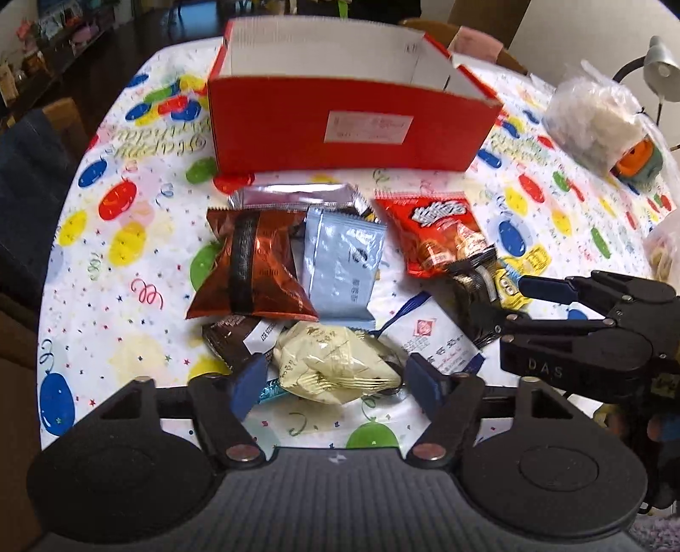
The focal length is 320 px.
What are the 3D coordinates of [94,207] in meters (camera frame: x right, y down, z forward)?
(-0.251, -0.079, 0.253)

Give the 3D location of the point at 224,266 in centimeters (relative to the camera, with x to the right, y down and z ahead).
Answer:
(-7.1, -1.1, 19.4)

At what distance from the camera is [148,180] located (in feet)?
0.903

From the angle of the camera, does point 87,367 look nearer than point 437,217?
Yes

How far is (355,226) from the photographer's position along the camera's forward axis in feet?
0.777

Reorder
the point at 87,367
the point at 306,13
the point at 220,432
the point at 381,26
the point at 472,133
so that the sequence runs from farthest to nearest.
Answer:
the point at 306,13, the point at 381,26, the point at 472,133, the point at 87,367, the point at 220,432

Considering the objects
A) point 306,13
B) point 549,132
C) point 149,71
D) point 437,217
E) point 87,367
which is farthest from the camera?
point 306,13

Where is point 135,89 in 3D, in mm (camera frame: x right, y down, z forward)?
(-322, -309, 361)

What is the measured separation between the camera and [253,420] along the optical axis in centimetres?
19.5

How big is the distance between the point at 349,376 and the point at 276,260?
0.286 feet

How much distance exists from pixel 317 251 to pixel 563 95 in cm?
58.8

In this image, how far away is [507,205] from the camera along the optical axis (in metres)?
0.336

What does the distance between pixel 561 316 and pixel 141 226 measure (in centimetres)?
42.6

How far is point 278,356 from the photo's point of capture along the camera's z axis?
166 millimetres

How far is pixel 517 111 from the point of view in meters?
0.491

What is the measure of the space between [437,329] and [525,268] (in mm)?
140

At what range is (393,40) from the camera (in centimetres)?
35.6

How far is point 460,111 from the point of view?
0.257m

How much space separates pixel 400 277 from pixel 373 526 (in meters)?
0.233

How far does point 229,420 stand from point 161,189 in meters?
0.279

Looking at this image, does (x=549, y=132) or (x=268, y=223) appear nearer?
(x=268, y=223)

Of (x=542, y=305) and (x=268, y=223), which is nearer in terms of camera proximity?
(x=268, y=223)

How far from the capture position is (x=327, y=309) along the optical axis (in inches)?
8.80
